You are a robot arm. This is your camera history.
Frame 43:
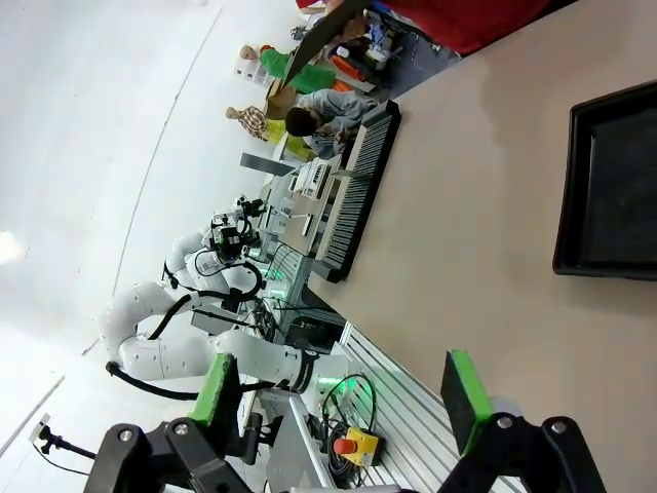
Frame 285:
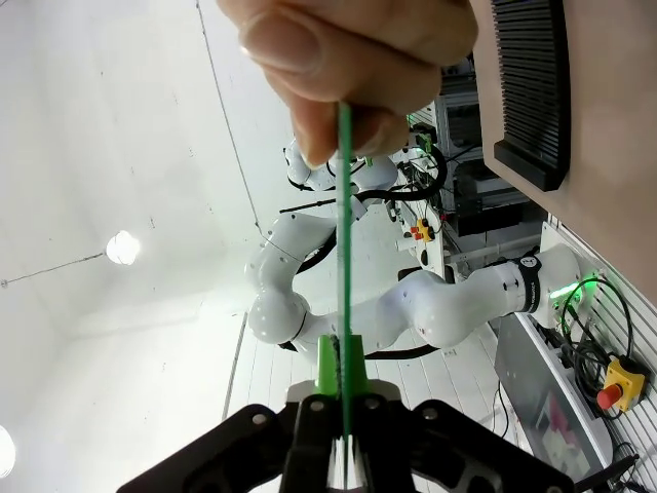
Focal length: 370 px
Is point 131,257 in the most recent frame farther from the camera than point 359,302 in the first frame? Yes
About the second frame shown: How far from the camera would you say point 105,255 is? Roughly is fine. 5.4 meters
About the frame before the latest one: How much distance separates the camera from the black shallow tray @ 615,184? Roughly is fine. 0.3 meters
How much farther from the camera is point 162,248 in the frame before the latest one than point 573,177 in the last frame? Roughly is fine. 4.4 meters
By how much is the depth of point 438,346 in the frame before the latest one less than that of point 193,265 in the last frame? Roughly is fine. 4.8 meters
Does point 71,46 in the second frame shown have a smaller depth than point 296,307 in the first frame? No
